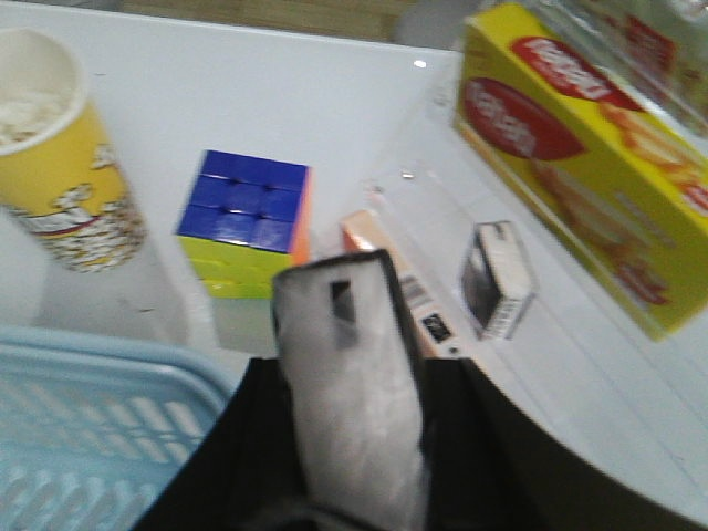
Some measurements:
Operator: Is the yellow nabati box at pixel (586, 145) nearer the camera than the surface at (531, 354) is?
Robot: yes
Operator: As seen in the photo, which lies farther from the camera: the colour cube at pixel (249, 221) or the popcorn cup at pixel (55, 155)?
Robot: the colour cube
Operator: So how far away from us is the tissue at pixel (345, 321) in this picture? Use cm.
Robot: approx. 10.1 centimetres
